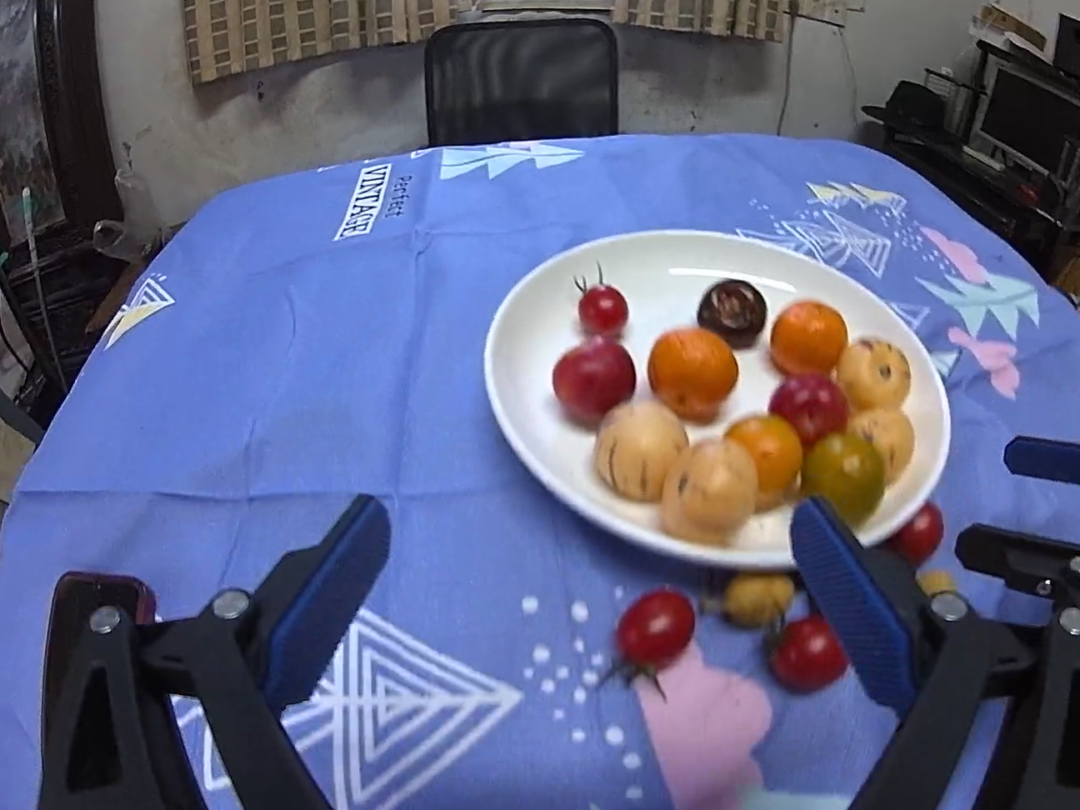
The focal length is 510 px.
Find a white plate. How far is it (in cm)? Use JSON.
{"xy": [660, 269], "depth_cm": 34.8}
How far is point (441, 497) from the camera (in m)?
0.223
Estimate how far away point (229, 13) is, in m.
0.786
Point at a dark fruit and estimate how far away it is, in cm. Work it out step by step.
Pixel: (595, 375)
Edges: (561, 404), (628, 352)
Apparent size = sqrt((628 - 561)^2 + (404 - 352)^2) = 85 px
Real size ≈ 4.0 cm
Depth = focal length * real size / apparent size = 510 * 4.0 / 85 = 24.0 cm
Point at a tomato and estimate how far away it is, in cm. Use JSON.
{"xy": [807, 657], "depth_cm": 14.9}
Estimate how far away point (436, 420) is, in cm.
25.8
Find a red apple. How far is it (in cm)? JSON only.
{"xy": [807, 401], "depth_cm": 22.0}
